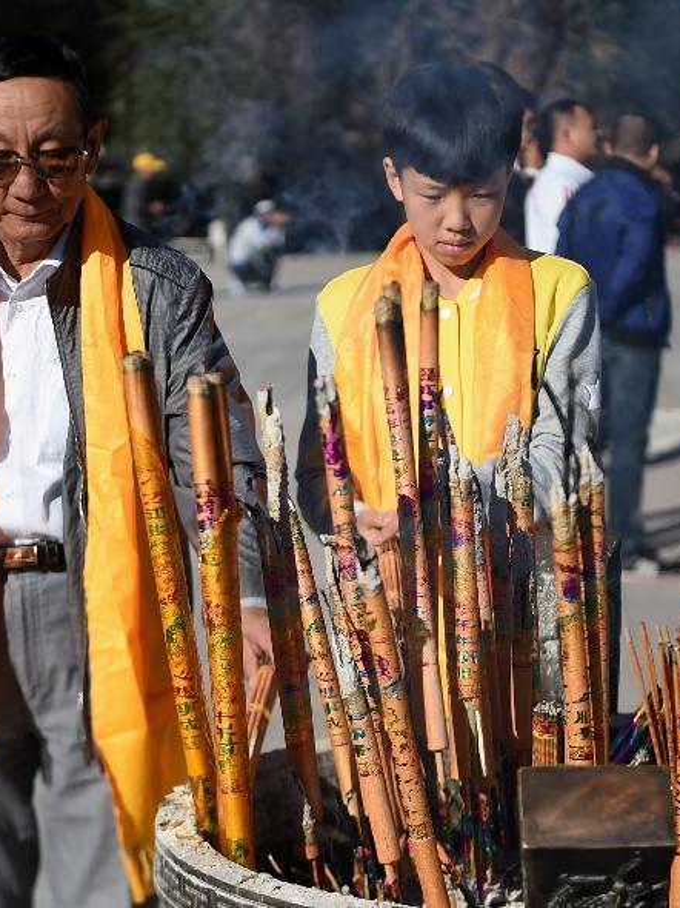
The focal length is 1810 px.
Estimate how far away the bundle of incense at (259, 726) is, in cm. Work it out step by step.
Edge pixels: (274, 667), (250, 768)
Physical size ≈ 12.7 cm
Size in the image = √((274 − 250)² + (768 − 667)²) = 104 px
Distance = focal length × physical size ÷ size in the image = 1810 × 12.7 ÷ 104 = 221.0 cm
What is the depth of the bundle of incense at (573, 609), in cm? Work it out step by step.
Edge pixels: (565, 492), (580, 766)
Physical size ≈ 28.8 cm
Size in the image = √((580 − 565)² + (766 − 492)²) = 274 px
Distance = focal length × physical size ÷ size in the image = 1810 × 28.8 ÷ 274 = 190.2 cm
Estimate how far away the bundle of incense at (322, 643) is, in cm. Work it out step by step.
Edge pixels: (287, 504), (360, 821)
Physical size ≈ 36.3 cm
Size in the image = √((360 − 287)² + (821 − 504)²) = 325 px
Distance = focal length × physical size ÷ size in the image = 1810 × 36.3 ÷ 325 = 202.2 cm
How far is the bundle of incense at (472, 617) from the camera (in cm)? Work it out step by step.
Edge pixels: (462, 458), (474, 764)
Physical size ≈ 34.8 cm
Size in the image = √((474 − 462)² + (764 − 458)²) = 306 px
Distance = focal length × physical size ÷ size in the image = 1810 × 34.8 ÷ 306 = 205.8 cm
